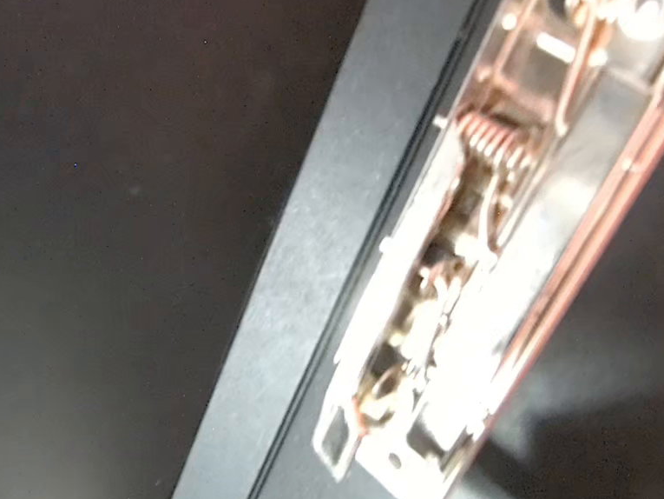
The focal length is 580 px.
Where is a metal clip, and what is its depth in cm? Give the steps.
Pixel: (618, 21)
Edges: (426, 160), (594, 263)
Size in pixels = sqrt((594 - 426)^2 + (263 - 160)^2) = 197 px
Real size ≈ 3.1 cm
Distance from the camera = focal length * real size / size in pixels = 580 * 3.1 / 197 = 9.1 cm
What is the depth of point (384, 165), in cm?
11.0
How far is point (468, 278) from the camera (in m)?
0.098
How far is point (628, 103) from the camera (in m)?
0.086
